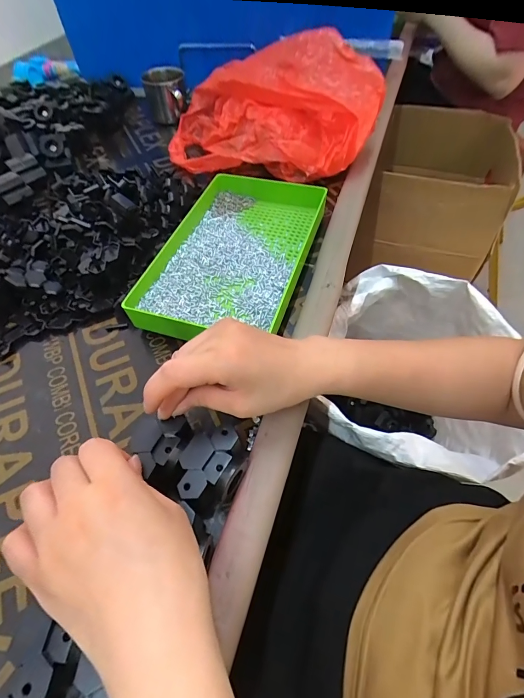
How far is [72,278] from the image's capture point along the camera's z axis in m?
0.404

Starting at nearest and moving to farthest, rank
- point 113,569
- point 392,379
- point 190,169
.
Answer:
point 113,569 < point 392,379 < point 190,169

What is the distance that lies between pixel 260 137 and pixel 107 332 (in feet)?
1.108

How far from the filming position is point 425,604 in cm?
26.5

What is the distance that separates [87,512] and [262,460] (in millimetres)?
133

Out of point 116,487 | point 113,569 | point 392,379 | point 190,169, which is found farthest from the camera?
point 190,169

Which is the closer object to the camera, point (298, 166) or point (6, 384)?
point (6, 384)

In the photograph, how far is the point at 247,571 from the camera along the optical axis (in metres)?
0.242

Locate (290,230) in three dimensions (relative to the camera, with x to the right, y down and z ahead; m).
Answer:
(0.035, -0.143, 0.436)

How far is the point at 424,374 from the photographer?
0.314 m

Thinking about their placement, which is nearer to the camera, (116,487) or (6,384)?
(116,487)

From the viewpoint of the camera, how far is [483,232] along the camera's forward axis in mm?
775

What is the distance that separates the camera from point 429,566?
0.283m

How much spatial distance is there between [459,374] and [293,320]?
162 mm

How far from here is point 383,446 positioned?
18.83 inches

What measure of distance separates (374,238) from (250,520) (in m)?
0.718

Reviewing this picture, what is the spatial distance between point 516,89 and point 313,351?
0.950 meters

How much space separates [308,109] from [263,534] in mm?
506

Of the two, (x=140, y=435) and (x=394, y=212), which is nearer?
(x=140, y=435)

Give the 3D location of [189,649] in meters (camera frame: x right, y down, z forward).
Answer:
(-0.033, 0.135, 0.163)

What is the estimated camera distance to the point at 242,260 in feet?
1.321

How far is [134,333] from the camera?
373 mm

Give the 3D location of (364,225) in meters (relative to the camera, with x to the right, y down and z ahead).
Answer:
(0.222, -0.268, 0.782)
